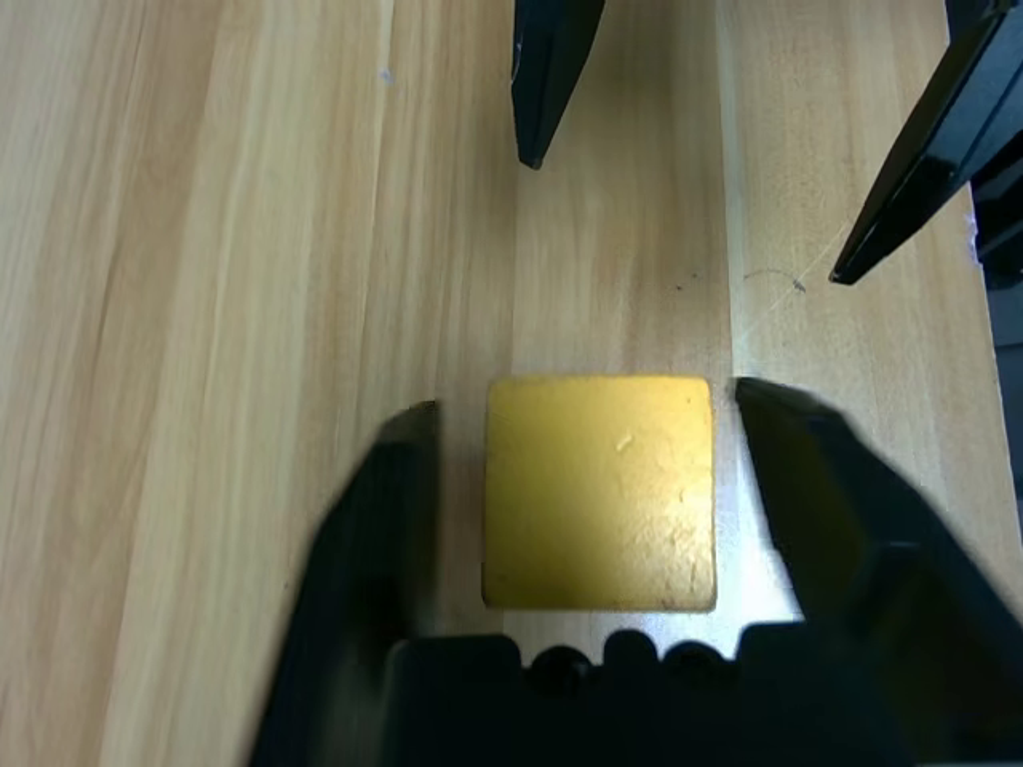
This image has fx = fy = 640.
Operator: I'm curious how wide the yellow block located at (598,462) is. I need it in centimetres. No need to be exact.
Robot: It's about 4 cm across.
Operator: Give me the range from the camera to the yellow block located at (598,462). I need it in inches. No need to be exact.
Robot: Roughly 4 in from the viewpoint.
